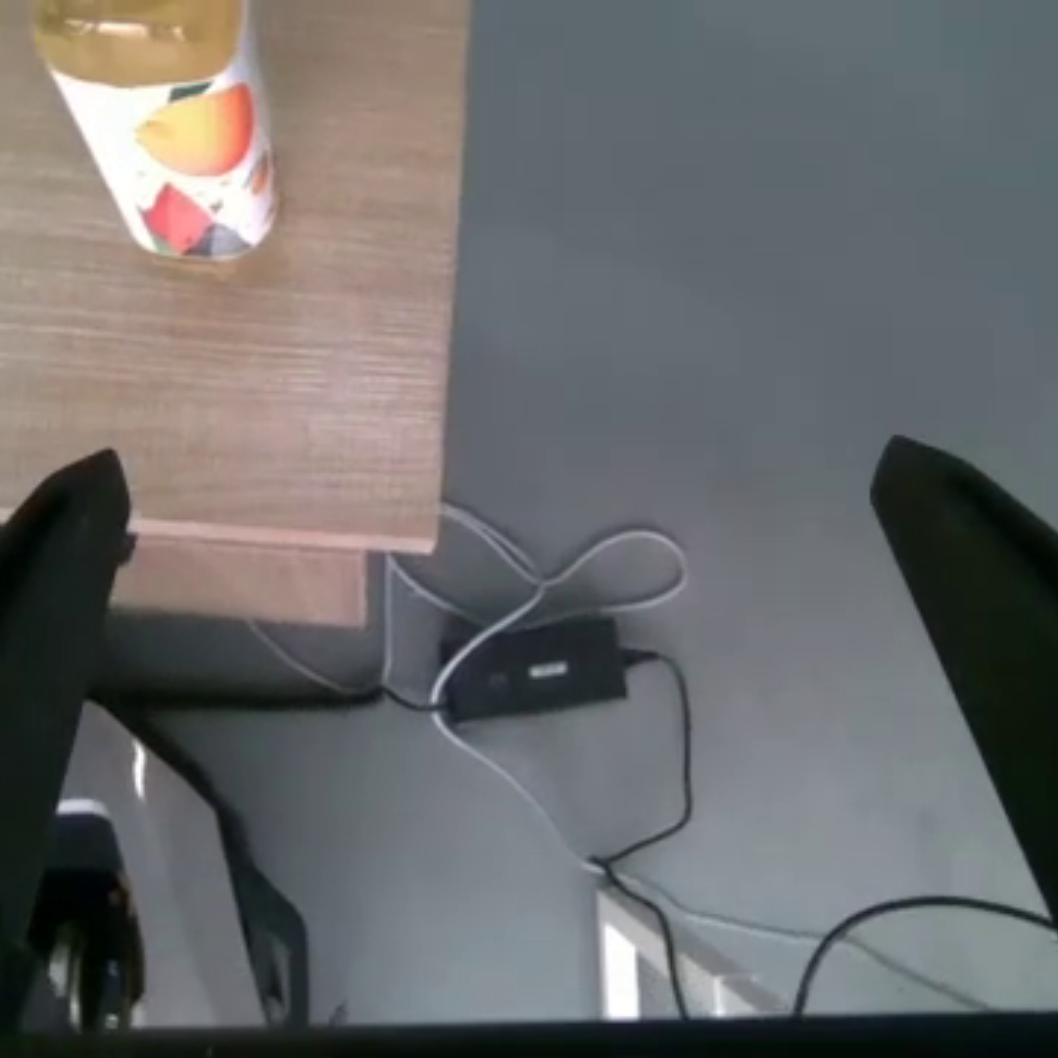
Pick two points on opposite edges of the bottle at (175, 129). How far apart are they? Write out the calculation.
Physical span ≈ 6.1 cm
Opposite edges: (80, 129), (268, 129)
Span in the image = 268 − 80 = 188 px
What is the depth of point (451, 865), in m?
1.03
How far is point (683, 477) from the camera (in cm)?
115.7
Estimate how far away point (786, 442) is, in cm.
118.1
